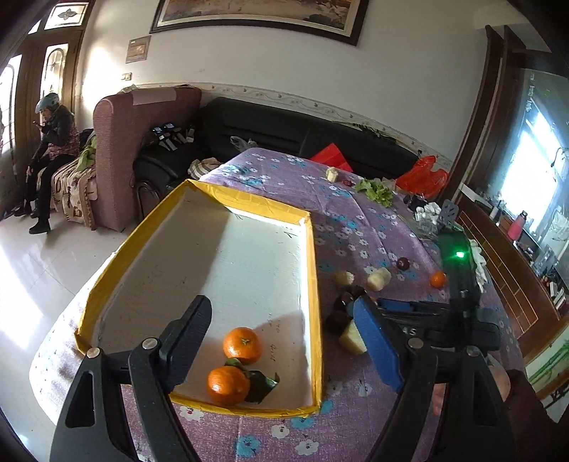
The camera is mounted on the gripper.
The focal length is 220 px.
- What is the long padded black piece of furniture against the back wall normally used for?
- Sitting on
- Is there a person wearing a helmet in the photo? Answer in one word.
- Yes
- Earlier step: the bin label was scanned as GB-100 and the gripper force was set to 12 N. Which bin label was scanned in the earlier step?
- The scanned bin label was GB-100.
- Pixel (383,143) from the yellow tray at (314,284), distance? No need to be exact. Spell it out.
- one hundred fifty-seven centimetres
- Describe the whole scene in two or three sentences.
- A robot's black gripper reaches over a table covered with a patterned cloth, where a large shallow bin with a yellow rim sits among scattered produce and other items. Behind the table are a dark sofa and a reddish-brown armchair, with a framed picture on the wall above. On the left a person is seated near a door, and bright windows are on the right.
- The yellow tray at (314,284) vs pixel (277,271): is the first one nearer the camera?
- yes
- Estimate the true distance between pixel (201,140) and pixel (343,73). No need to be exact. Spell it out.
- one hundred twenty centimetres
